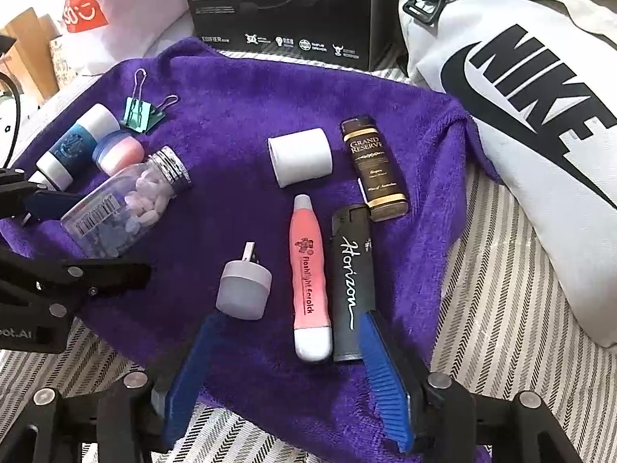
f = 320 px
### Give the depth of the pink highlighter pen relative to the camera. Reply in plain English.
Relative to the camera, the pink highlighter pen sits at a depth of 13.2 cm.

### Please give distance of the pink highlighter pen near column 313, row 336 from the white bottle cap near column 302, row 156. Reply in plain English.
Measured in 3D, the distance from the pink highlighter pen near column 313, row 336 to the white bottle cap near column 302, row 156 is 9.7 cm.

### Any idea how wide the white bottle cap near column 302, row 156 is? Reply in plain English.
A grasp on the white bottle cap near column 302, row 156 requires a jaw opening of about 3.3 cm.

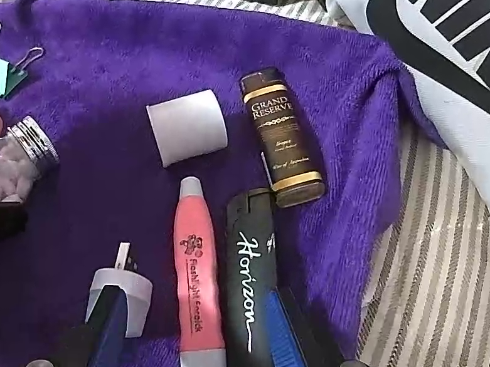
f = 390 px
### Give the depth of the white bottle cap near column 189, row 126 relative to the camera. Reply in plain English.
Relative to the camera, the white bottle cap near column 189, row 126 sits at a depth of 16.7 cm.

### Please give distance of the pink highlighter near column 204, row 356 from the white bottle cap near column 189, row 126. Reply in plain English.
Measured in 3D, the distance from the pink highlighter near column 204, row 356 to the white bottle cap near column 189, row 126 is 9.6 cm.

